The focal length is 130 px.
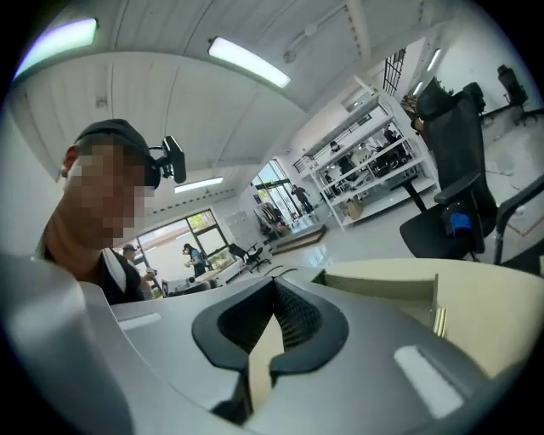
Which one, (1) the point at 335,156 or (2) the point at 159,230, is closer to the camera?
(1) the point at 335,156

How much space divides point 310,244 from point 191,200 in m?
3.873

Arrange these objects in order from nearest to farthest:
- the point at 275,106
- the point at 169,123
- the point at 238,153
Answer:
the point at 169,123
the point at 275,106
the point at 238,153

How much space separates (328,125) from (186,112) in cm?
749.9

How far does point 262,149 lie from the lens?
3.415m

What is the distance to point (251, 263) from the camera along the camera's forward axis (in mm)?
3511

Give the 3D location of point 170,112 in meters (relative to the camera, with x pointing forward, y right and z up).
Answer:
(1.167, -1.373, 1.382)

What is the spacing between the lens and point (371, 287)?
0.559 ft

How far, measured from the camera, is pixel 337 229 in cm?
278.6

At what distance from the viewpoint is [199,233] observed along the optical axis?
401.4 cm

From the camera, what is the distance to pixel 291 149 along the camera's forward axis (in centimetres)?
725.6

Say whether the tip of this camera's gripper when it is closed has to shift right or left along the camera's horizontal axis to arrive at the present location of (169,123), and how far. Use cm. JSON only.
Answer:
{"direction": "left", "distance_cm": 146.9}

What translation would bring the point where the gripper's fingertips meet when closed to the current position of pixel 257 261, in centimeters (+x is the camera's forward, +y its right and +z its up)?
(358.8, -43.5, -131.4)

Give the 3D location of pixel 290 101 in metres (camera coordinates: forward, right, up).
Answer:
(1.928, 0.326, 2.130)

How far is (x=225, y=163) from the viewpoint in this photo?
2.977m

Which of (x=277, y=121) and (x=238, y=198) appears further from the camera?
(x=238, y=198)

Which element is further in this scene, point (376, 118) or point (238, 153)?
point (376, 118)

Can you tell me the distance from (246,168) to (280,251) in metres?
2.932

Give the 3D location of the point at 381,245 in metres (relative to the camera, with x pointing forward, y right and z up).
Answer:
(1.378, 1.428, -0.403)

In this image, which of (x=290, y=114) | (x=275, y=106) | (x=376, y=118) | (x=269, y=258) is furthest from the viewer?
(x=376, y=118)

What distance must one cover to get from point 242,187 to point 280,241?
8.181ft

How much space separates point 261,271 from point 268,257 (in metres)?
0.856

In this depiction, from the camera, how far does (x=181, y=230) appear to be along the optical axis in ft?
12.211

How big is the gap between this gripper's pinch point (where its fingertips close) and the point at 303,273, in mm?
232

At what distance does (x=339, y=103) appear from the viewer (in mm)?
5694

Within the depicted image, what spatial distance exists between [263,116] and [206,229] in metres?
3.847

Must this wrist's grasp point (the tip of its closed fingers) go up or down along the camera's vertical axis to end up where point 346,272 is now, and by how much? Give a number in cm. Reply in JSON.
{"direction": "down", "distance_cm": 6.4}
